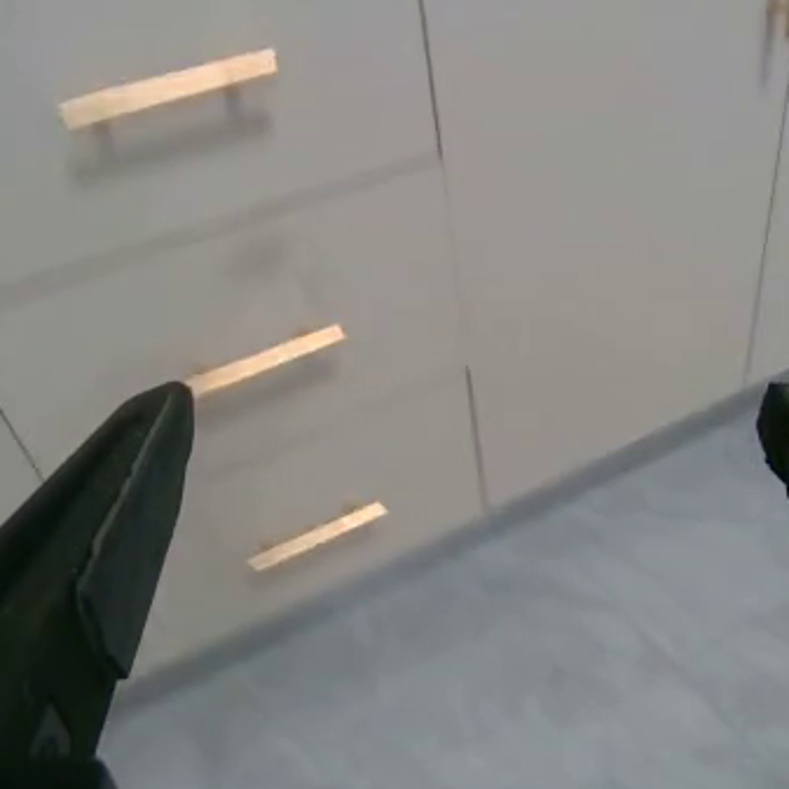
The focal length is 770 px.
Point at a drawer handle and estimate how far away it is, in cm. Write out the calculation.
Location: (118, 101)
Edges: (64, 116), (274, 58)
Size in the image = √((274 − 64)² + (116 − 58)²) = 218 px
Real size ≈ 14.6 cm
Distance = focal length × real size ÷ size in the image = 770 × 14.6 ÷ 218 = 51.6 cm
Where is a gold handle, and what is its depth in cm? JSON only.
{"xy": [317, 340], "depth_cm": 67.6}
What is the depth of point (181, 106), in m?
0.529
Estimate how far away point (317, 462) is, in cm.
75.8
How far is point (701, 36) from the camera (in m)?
0.705
